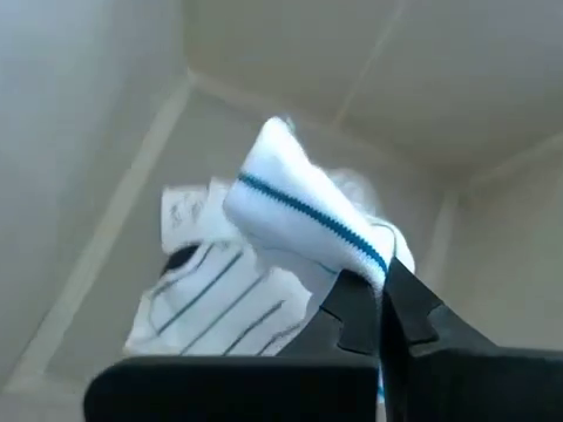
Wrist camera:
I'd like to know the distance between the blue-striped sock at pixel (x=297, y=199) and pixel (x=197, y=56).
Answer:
Looks like 26.7 centimeters.
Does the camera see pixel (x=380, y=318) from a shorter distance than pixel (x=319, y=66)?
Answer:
Yes
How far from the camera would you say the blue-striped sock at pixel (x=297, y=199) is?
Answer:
9.8 centimeters.
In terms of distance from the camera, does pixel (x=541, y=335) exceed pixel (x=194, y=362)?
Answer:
Yes
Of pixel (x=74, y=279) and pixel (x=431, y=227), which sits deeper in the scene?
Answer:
Looks like pixel (x=431, y=227).
